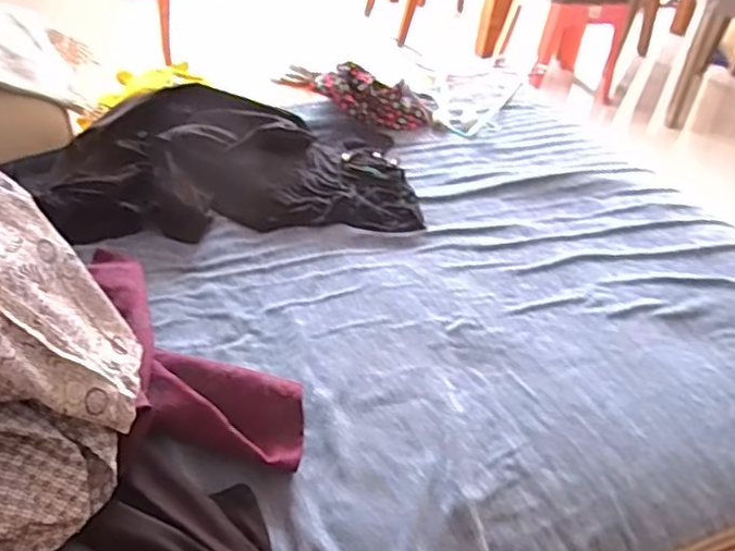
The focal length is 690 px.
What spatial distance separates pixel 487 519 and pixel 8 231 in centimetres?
44.7

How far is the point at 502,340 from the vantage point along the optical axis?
74.4 centimetres

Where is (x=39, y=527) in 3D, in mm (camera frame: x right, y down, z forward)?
(-238, 183, 461)

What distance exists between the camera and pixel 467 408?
2.158ft

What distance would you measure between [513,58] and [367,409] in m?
2.15

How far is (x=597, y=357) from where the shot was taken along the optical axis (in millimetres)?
735

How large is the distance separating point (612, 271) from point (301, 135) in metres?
0.43

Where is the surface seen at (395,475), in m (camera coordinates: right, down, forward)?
(0.023, 0.172, 0.584)

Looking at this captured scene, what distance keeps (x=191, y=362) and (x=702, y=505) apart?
471mm

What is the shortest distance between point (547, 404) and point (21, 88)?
79.4 centimetres

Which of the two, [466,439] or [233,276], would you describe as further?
[233,276]

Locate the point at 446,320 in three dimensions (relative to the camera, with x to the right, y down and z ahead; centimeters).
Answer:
(8.4, 5.1, 76.1)

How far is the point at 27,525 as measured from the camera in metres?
0.44

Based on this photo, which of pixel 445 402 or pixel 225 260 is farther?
pixel 225 260

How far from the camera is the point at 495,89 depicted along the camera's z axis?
122.6 cm

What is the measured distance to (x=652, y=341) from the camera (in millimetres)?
774

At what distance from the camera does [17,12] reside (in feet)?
3.29

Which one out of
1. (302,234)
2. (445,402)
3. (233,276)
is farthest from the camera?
(302,234)

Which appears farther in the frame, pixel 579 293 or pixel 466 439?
pixel 579 293

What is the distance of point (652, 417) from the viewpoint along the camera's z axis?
0.68m

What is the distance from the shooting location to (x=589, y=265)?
0.87 metres

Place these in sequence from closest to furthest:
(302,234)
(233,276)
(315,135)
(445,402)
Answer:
(445,402) → (233,276) → (302,234) → (315,135)

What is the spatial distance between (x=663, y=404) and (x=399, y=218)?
378 millimetres
